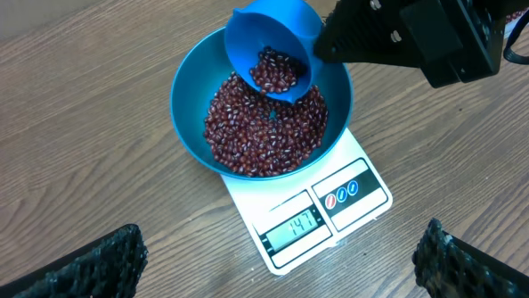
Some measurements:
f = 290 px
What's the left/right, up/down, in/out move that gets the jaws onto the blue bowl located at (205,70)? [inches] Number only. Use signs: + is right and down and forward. -3.3, -0.1, +9.2
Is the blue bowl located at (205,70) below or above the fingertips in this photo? above
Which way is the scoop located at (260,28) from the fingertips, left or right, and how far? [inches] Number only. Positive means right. -0.8
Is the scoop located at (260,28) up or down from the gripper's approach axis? up
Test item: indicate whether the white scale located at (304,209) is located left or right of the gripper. right
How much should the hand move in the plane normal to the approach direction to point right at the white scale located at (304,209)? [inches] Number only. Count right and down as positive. +0.8, +5.1
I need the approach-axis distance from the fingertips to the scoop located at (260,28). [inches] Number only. 7.5
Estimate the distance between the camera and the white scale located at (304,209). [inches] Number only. 12.1
